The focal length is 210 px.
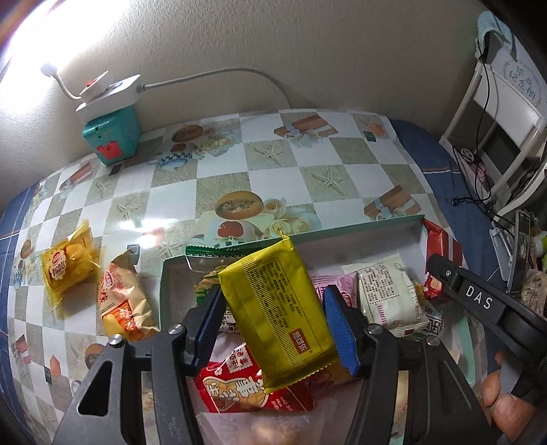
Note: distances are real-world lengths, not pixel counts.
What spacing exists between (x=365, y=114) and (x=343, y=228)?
0.28 metres

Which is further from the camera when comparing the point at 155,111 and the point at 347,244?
the point at 155,111

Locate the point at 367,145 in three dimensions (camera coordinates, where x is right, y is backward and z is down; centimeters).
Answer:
(15.8, -30.1, -14.9)

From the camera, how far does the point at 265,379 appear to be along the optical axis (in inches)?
3.92

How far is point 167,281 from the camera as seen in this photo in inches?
6.52

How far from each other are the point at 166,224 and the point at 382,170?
0.30 m

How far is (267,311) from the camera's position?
10.7 cm

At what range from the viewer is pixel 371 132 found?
1.031 ft

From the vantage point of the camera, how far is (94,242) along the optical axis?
199 mm

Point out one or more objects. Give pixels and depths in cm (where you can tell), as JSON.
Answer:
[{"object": "teal box", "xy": [111, 137], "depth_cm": 21.9}, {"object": "pink packet", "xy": [327, 281]}, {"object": "yellow snack packet", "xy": [277, 308], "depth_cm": 10.8}, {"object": "orange-and-cream bag", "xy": [123, 301], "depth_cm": 14.1}, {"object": "white power strip", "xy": [109, 92]}]

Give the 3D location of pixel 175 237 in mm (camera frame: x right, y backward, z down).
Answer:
(-105, -210, 2)

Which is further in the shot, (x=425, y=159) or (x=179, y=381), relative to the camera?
(x=425, y=159)

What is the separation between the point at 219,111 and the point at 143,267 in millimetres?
282

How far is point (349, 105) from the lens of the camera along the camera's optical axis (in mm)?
344

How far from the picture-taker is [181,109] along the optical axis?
0.952 feet

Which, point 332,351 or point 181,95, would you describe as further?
point 181,95

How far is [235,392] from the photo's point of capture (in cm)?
11.3

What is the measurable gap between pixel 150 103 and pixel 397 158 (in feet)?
1.41
